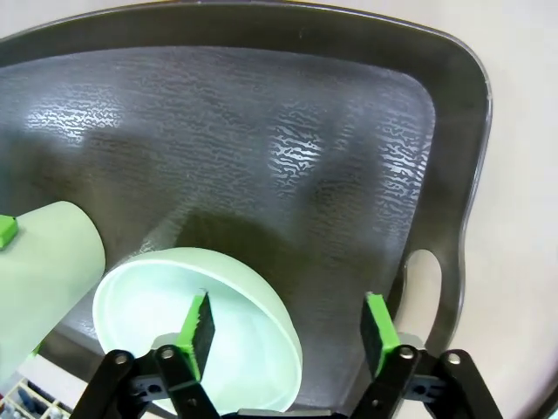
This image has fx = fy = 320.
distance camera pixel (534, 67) 0.119 m
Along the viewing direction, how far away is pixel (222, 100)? 0.151 m
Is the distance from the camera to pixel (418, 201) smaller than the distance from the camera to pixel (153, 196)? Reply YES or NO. YES
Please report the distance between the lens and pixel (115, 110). 0.161 m
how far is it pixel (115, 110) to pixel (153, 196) 0.057 m
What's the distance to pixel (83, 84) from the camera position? 0.158 m
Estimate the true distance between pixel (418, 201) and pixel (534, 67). 0.106 m
